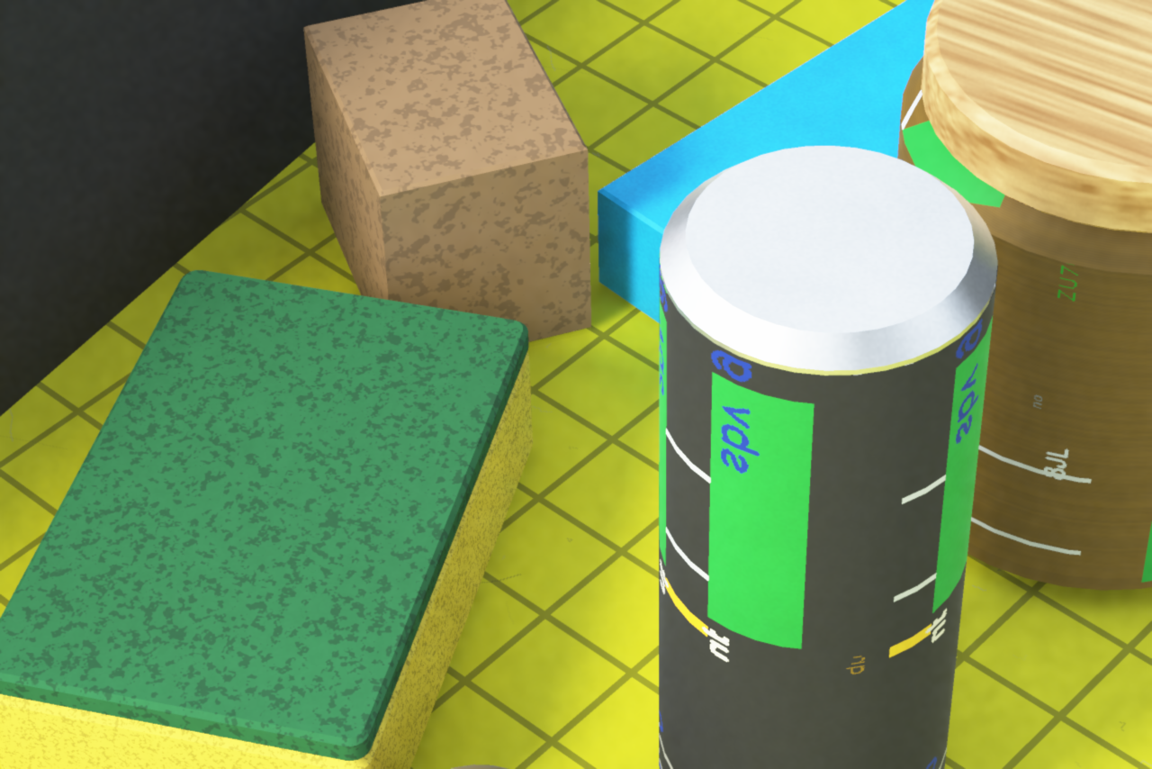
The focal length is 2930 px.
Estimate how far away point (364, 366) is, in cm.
58.4
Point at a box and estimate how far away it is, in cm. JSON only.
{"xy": [452, 164], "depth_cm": 60.4}
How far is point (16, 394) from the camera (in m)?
0.628
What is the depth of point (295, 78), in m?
0.674
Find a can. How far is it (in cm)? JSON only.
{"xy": [817, 460], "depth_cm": 45.5}
